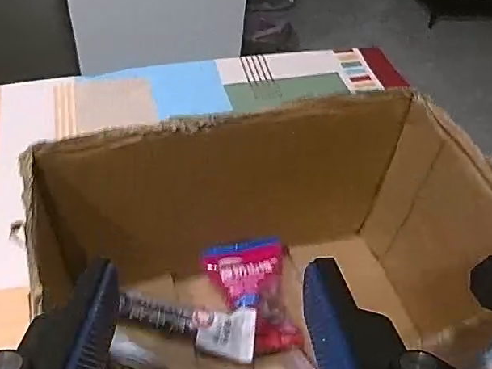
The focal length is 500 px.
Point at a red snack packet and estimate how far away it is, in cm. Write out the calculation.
Location: (246, 271)
Endpoints: (240, 242), (264, 354)
Apparent span = sqrt((264 - 240)^2 + (354 - 242)^2) = 115 px
Real span: about 7.8 cm
Depth = focal length * real span / apparent span = 500 * 7.8 / 115 = 33.9 cm
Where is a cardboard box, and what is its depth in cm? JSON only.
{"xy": [376, 183], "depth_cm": 34.3}
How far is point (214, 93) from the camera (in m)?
0.521
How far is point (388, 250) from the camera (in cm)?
35.2
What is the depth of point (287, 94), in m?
0.526
